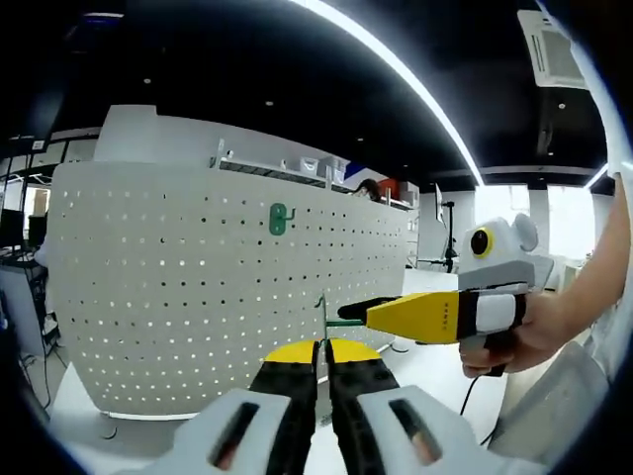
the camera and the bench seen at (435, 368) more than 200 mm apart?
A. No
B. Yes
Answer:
B
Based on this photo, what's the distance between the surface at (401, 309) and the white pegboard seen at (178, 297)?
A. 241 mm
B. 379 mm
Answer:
A
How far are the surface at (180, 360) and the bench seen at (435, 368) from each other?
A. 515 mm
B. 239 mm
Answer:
A
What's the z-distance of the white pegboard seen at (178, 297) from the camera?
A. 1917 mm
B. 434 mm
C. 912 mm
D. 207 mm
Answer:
D
